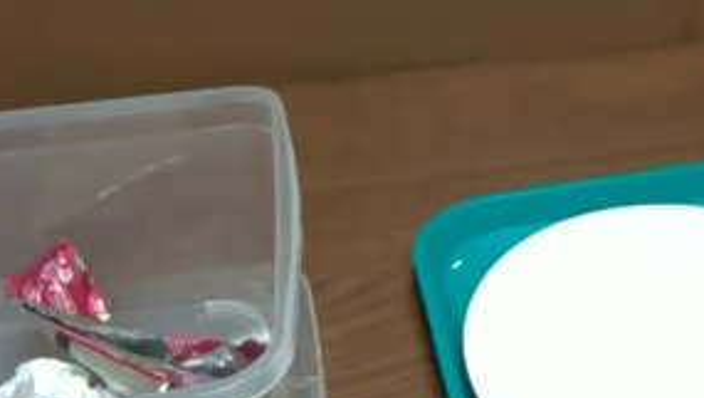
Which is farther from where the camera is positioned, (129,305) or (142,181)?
(129,305)

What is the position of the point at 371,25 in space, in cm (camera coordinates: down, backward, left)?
(-12.8, -59.9, -1.6)

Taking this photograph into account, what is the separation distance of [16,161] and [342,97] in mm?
272

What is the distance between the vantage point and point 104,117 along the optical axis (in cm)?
35.0

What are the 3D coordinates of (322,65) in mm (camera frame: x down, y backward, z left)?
(-101, -614, 20)

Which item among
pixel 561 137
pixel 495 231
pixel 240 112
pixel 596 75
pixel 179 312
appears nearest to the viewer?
pixel 240 112

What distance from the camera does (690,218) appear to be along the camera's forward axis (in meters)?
0.376

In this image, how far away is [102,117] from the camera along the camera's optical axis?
35.0cm

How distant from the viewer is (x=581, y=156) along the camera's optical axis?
48.2cm

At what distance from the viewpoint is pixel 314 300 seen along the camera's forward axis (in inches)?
15.52

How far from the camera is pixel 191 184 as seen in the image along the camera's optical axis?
366 millimetres

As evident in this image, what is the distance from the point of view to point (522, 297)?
0.349m

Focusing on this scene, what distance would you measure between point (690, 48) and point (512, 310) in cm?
37.3

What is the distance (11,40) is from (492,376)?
0.438m

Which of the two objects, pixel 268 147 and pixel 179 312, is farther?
pixel 179 312

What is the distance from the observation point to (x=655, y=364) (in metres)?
0.320

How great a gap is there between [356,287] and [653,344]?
14.4 cm

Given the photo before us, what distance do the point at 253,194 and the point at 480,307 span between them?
0.112 metres

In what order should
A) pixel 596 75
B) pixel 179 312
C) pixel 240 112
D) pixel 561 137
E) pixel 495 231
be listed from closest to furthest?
pixel 240 112 → pixel 179 312 → pixel 495 231 → pixel 561 137 → pixel 596 75

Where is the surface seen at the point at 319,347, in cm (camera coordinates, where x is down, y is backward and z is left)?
(6.6, -36.7, 1.3)

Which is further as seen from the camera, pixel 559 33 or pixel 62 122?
pixel 559 33

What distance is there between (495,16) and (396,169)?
180mm

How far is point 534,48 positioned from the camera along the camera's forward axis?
0.615 metres
